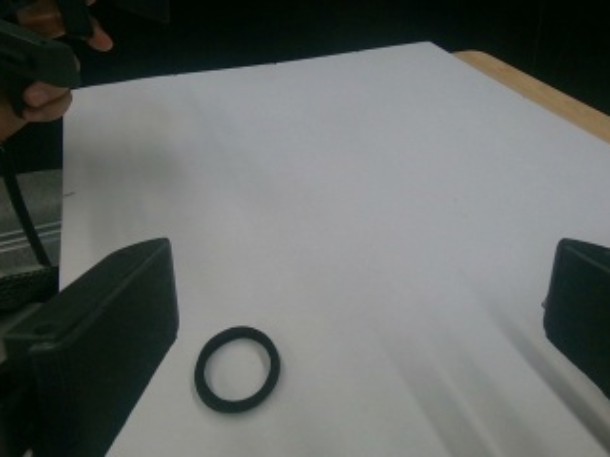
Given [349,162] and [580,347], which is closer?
[580,347]

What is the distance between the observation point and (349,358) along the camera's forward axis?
0.756 feet

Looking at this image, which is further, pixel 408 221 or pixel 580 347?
pixel 408 221

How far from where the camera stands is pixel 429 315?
9.92 inches

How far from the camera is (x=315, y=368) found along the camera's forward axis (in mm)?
227

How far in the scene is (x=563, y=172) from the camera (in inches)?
14.14

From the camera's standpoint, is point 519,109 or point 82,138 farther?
point 519,109

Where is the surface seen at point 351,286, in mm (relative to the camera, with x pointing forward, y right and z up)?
(269, 30, -38)

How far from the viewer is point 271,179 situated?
35.4 centimetres

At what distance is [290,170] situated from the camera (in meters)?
0.364

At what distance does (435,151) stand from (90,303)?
0.370 m

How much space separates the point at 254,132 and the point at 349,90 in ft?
0.462

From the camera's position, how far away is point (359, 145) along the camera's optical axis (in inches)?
15.55

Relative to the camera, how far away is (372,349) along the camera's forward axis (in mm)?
235

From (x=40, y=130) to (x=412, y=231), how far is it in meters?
1.376

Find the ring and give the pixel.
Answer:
[237, 368]

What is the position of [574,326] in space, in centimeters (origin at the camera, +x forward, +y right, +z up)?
(8.3, 5.5, -2.0)
